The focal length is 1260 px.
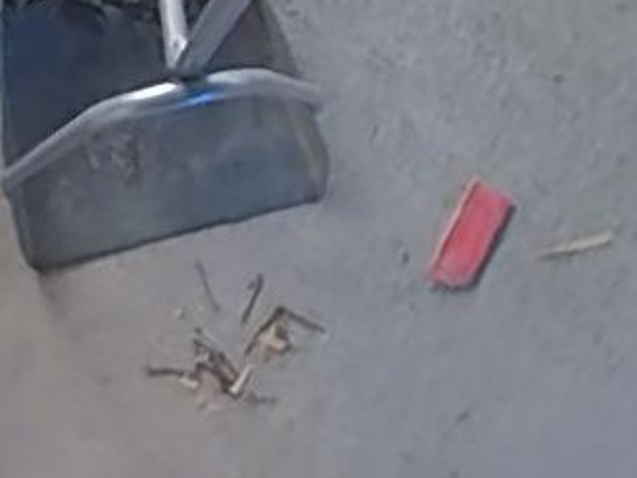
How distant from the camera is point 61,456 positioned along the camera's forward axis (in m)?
1.089

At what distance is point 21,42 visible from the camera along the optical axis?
108.8 cm

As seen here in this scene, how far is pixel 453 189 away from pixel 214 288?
24.1 cm

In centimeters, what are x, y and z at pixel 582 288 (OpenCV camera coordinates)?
(23.8, 4.5, 120.0)

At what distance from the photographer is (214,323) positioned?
3.750 feet

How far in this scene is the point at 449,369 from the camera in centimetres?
116.9

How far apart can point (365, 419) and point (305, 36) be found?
35.6 cm

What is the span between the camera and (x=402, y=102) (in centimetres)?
120.3

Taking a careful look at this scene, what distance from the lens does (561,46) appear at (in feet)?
4.098

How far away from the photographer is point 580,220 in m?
1.210

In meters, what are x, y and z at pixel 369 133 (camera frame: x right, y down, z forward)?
(0.046, -0.098, 1.189)

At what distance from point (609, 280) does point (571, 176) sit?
10.1cm

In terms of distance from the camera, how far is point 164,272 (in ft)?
3.747

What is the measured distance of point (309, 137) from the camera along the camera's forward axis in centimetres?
116.8

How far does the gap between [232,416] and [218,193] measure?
0.202 m

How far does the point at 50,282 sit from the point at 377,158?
0.323 metres

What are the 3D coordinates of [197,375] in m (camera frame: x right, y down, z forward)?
(-0.109, 0.122, 1.133)
